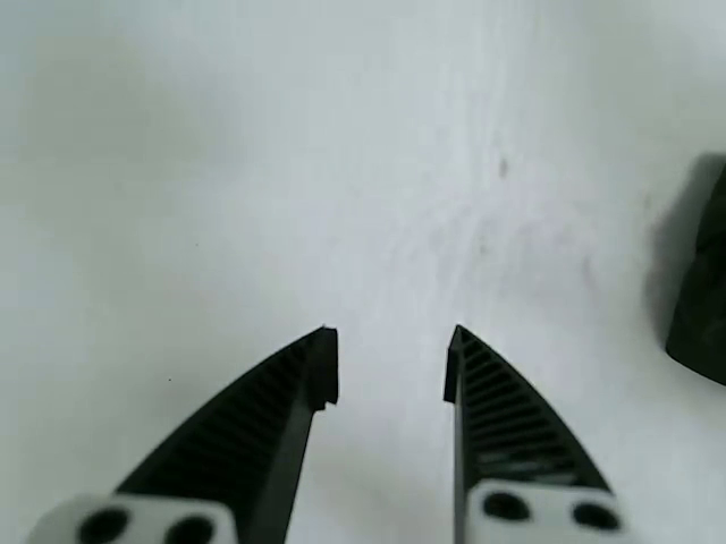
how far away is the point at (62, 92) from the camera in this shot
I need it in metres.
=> 0.281
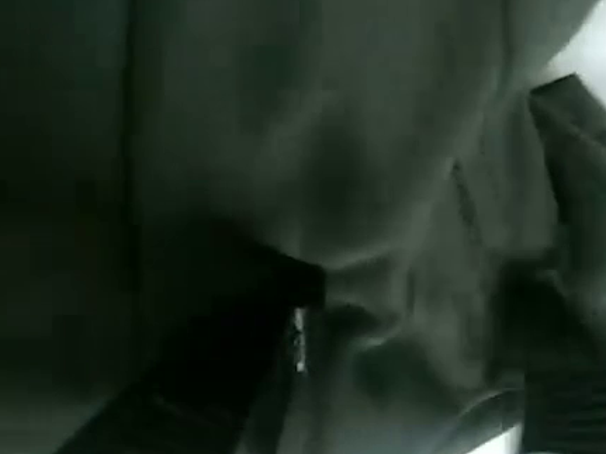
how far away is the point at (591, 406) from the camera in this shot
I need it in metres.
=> 0.091
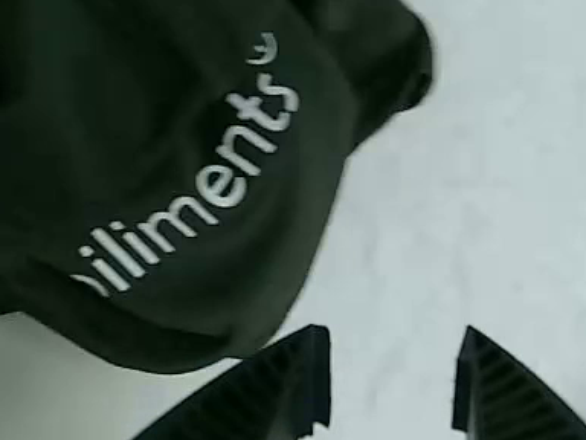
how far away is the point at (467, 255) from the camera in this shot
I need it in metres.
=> 0.235
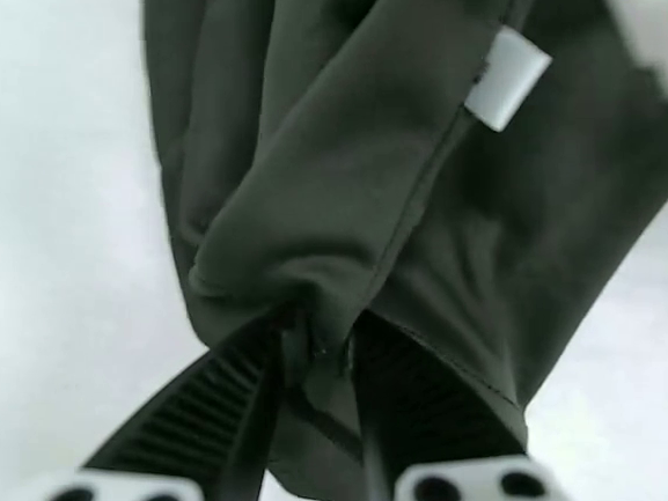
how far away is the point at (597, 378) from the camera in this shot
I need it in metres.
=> 0.171
